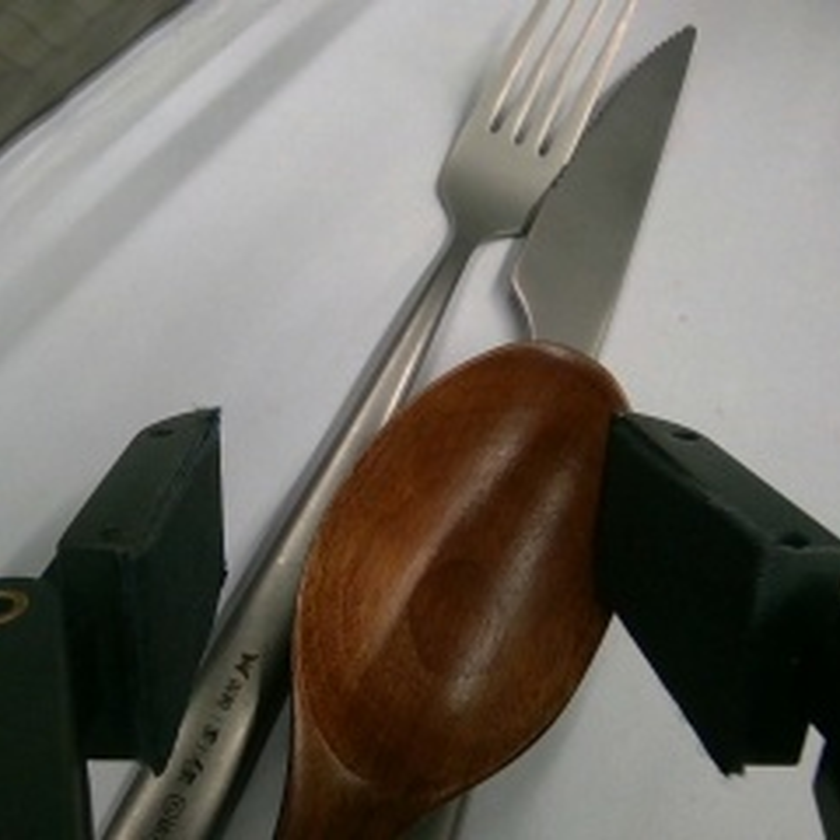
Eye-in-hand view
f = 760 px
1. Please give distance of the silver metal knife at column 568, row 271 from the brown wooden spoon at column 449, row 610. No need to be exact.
About 8 cm.
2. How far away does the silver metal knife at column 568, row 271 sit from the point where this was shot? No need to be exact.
About 15 cm.
